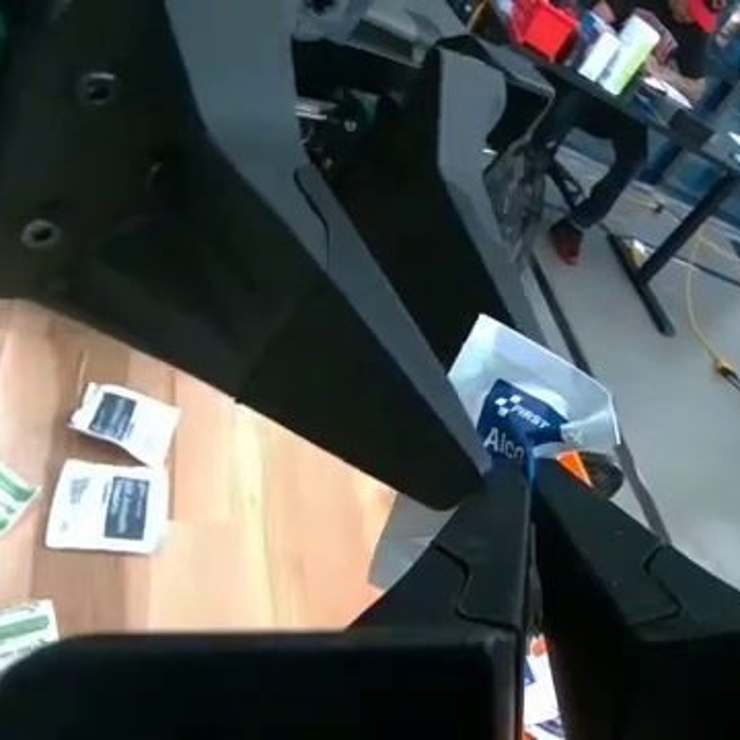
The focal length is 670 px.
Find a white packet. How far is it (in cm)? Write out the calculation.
Location: (122, 418)
Endpoints: (81, 405), (171, 439)
Size in pixels = sqrt((171 - 81)^2 + (439 - 405)^2) = 96 px
Physical size ≈ 5.5 cm
Distance from the camera = focal length * physical size / size in pixels = 670 * 5.5 / 96 = 38.4 cm
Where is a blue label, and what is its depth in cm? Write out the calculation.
Location: (521, 422)
Endpoints: (483, 407), (543, 443)
Size in pixels = sqrt((543 - 483)^2 + (443 - 407)^2) = 70 px
Physical size ≈ 1.2 cm
Distance from the camera = focal length * physical size / size in pixels = 670 * 1.2 / 70 = 11.5 cm
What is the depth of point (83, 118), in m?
0.09
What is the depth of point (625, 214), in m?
3.93
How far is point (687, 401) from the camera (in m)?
2.84
